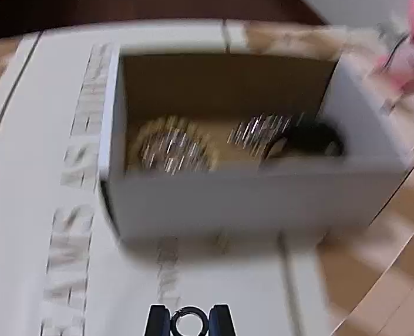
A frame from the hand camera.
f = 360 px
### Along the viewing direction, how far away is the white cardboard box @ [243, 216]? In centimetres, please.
21.4 centimeters.

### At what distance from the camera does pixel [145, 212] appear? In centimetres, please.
19.7 centimeters.

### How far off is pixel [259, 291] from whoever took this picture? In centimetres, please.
20.9 centimeters.

